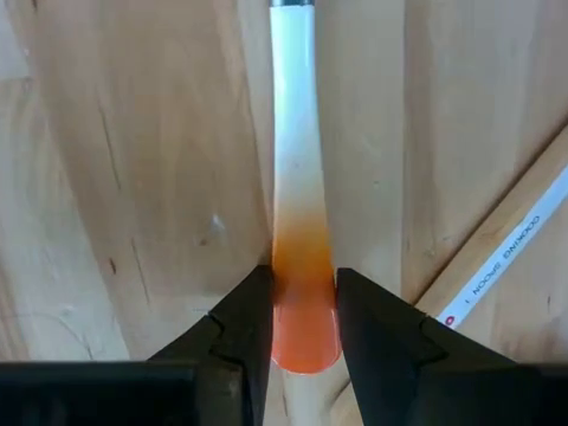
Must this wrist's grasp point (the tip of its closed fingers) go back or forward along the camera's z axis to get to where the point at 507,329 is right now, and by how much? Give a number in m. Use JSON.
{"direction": "forward", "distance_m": 0.032}

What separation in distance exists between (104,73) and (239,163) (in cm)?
2.7

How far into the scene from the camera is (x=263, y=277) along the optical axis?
8.8cm

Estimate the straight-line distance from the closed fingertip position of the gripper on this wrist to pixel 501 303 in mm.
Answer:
73

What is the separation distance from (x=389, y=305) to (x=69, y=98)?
0.231 feet

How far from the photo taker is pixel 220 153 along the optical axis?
72 mm

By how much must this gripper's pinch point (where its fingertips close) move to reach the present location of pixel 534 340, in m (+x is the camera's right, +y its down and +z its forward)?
(0.093, 0.030, 0.044)

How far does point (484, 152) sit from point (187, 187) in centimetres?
7.6

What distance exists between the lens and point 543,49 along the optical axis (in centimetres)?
9.5

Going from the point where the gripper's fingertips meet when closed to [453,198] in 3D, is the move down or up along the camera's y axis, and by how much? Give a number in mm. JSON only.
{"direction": "up", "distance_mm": 24}

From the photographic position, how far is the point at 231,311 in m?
0.075

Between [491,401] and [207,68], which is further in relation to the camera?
[207,68]

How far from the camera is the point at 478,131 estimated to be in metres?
0.096

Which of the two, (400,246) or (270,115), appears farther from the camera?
(400,246)

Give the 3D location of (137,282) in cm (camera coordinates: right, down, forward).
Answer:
(-3.0, 1.4, 7.6)

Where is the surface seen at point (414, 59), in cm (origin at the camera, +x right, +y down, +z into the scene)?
(2.6, -3.1, 7.8)

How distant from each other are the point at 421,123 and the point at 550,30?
0.042 m

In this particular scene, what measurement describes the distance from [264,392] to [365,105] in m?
0.066

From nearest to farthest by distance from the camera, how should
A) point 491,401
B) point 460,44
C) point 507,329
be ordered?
point 491,401
point 460,44
point 507,329

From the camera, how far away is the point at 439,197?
0.097 metres

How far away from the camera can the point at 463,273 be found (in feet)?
0.373

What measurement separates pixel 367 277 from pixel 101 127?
0.069 m

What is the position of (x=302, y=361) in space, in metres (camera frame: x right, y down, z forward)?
(0.005, 0.037, 0.096)

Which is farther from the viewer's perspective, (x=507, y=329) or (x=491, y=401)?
(x=507, y=329)

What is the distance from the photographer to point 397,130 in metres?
0.083

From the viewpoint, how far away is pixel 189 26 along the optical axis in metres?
0.062

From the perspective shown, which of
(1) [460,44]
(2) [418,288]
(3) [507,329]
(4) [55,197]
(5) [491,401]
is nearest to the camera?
(5) [491,401]
